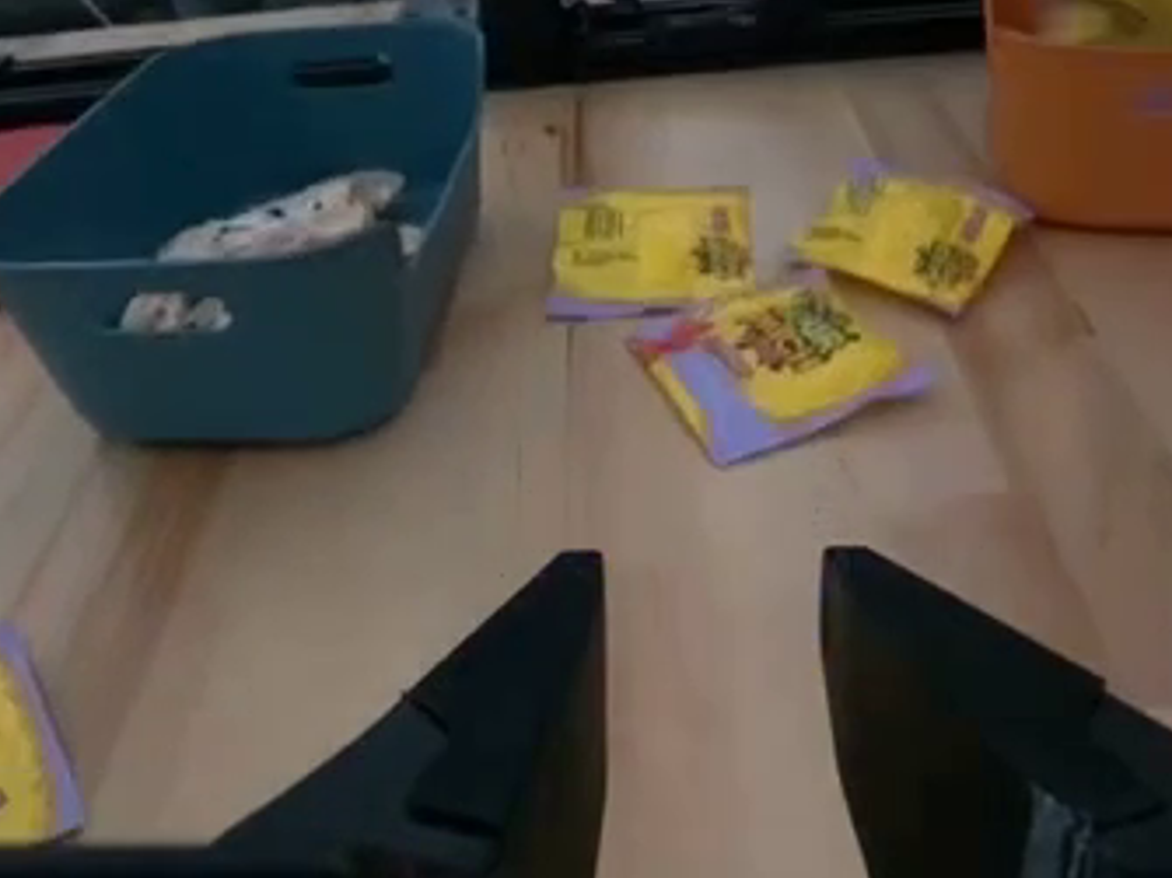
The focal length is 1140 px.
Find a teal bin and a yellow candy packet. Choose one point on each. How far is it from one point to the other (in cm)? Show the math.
Teal bin: at (264, 113), depth ≈ 49.9 cm
Yellow candy packet: at (652, 243), depth ≈ 45.0 cm
Difference in the image plane ≈ 18.1 cm
Depth difference = 49.9 - 45.0 = 4.9 cm
Total distance = √(difference in the image plane² + depth difference²) = √(18.1² + 4.9²) = 18.8 cm
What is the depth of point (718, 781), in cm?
26.3
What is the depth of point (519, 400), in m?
0.392
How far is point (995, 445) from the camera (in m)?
0.349
